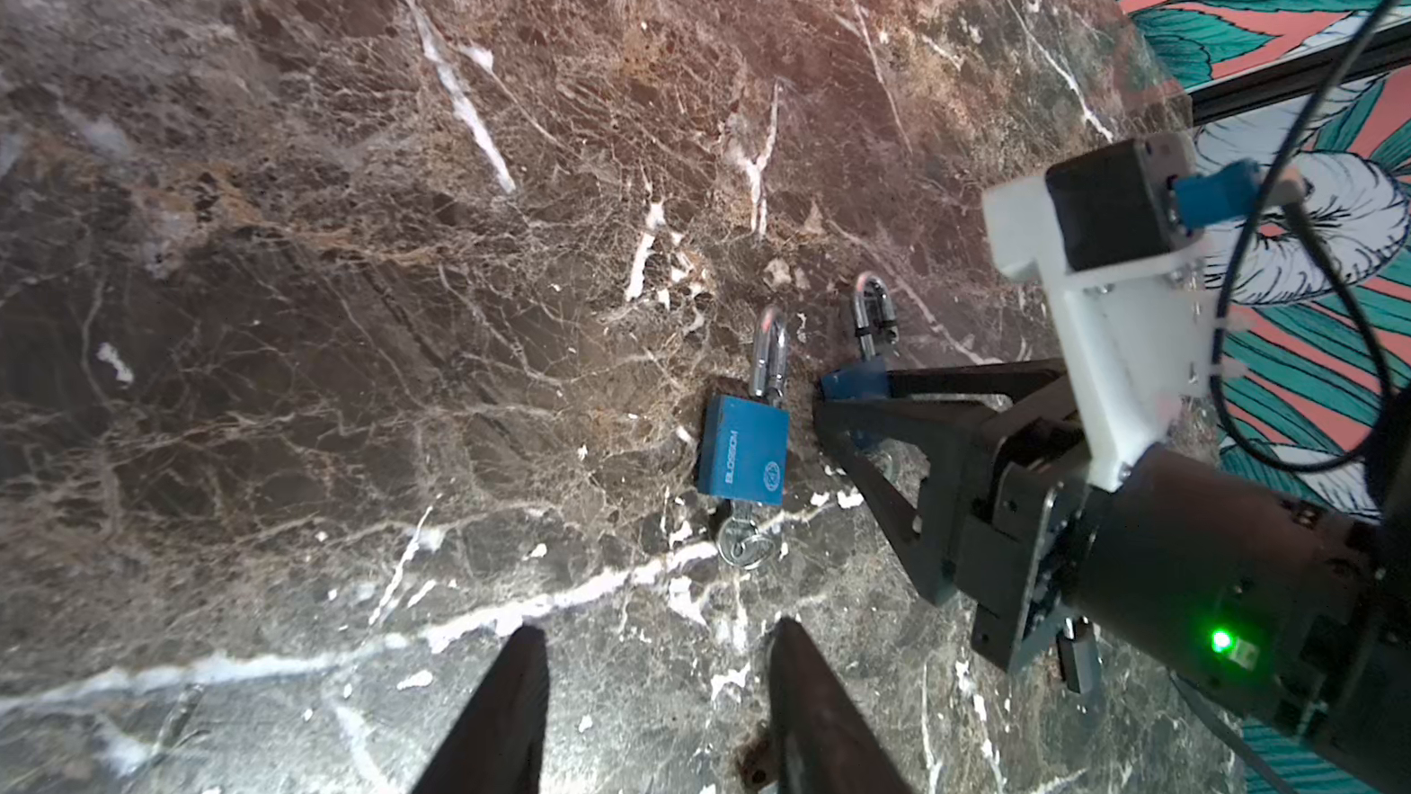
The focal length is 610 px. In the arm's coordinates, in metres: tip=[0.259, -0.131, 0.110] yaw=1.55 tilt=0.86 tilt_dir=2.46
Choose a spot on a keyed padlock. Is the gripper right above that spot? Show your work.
Keyed padlock: at (742, 447)
Spot straight below the gripper: (440, 552)
Gap right in the image ≈ 0.103 m
Gap up in the image ≈ 0.025 m
Image right, in the arm's axes = (cos(yaw), sin(yaw)) = (cos(1.55), sin(1.55)) = (0.021, 1.000)
Image up, in the arm's axes = (-sin(yaw), cos(yaw)) = (-1.000, 0.021)
Move = gap right * image right + gap up * image up = 0.103 * (0.021, 1.000) + 0.025 * (-1.000, 0.021) = (-0.023, 0.104) m
Goal = tip + move = (0.259, -0.131) + (-0.023, 0.104) = (0.236, -0.027) m
Length of the move = sqrt((-0.023)^2 + 0.104^2) = 0.107 m
Lined up (within 0.02 m)? 0.107 >= 0.02, so no
